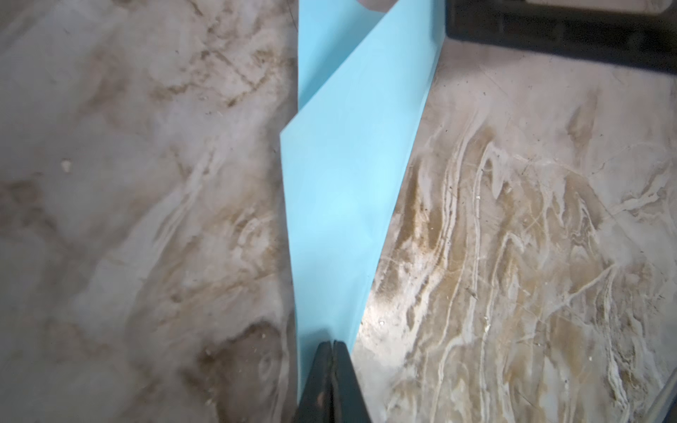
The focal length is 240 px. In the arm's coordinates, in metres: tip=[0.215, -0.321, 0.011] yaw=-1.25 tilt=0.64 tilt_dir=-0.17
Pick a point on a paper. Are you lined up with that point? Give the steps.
Paper: at (348, 165)
Going straight down, the gripper lands at: (327, 355)
Offset right in the picture ~ 0.007 m
Offset up in the picture ~ 0.075 m
Picture right, in the arm's axes = (cos(yaw), sin(yaw)) = (cos(-1.25), sin(-1.25)) = (0.315, -0.949)
Picture up, in the arm's axes = (-sin(yaw), cos(yaw)) = (0.949, 0.315)
Move = offset right * picture right + offset up * picture up = 0.007 * (0.315, -0.949) + 0.075 * (0.949, 0.315) = (0.073, 0.017) m
New position = tip + move = (0.215, -0.321) + (0.073, 0.017) = (0.288, -0.304) m
Length of the move = sqrt(0.073**2 + 0.017**2) = 0.075 m
Lined up (within 0.02 m)? 0.075 >= 0.02, so no
